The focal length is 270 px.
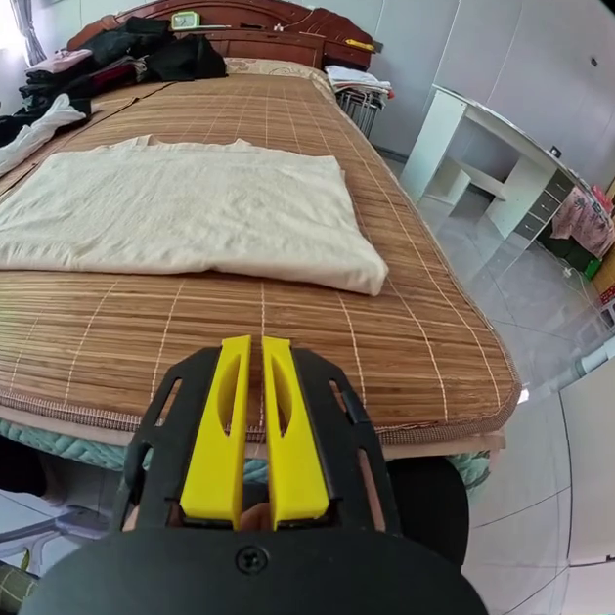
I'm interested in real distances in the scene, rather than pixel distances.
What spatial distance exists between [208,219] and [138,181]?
194mm

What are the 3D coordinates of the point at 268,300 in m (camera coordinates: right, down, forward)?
(-0.034, -0.007, 0.243)

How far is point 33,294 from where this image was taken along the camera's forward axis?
0.189m

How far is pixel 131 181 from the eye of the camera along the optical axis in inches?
15.35

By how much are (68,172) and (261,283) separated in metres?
0.524

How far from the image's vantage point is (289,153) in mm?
541

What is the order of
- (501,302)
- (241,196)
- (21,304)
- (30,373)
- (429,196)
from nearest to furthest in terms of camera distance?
(30,373), (21,304), (241,196), (501,302), (429,196)

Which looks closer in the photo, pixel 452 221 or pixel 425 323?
pixel 425 323

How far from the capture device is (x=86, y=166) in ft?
1.354

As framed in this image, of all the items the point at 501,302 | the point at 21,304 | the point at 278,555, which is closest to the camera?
the point at 278,555

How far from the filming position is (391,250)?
0.390 m

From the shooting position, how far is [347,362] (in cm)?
21.2

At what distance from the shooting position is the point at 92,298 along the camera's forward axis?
0.202 metres

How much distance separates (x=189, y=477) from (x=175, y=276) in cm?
22.8

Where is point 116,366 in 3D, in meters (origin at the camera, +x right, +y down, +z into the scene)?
(-0.138, 0.039, 0.164)

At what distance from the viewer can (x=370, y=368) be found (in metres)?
0.213

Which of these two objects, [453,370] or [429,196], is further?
[429,196]

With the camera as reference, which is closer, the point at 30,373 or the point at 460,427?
the point at 30,373

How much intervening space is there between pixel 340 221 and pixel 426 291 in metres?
0.147

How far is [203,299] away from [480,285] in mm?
1866

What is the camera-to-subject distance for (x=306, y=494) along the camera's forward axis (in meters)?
0.057

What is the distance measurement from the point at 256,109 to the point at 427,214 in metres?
1.598

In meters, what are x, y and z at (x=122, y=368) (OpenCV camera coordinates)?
(-0.133, 0.040, 0.164)
